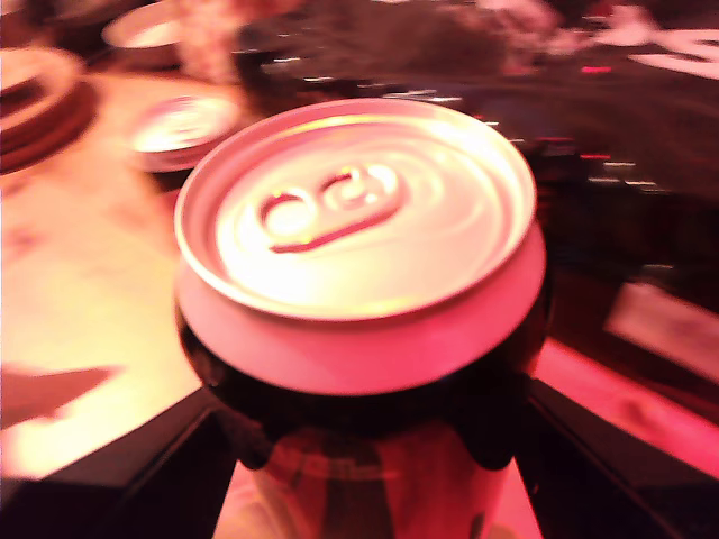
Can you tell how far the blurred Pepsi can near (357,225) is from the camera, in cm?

Approx. 8.0 centimeters.

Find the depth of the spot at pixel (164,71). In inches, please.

Approx. 22.3 inches.

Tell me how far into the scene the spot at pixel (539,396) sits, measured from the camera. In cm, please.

Approx. 11.0 centimeters.

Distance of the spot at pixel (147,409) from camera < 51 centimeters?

Yes.

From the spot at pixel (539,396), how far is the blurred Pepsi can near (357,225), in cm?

Approx. 5.9 centimeters.

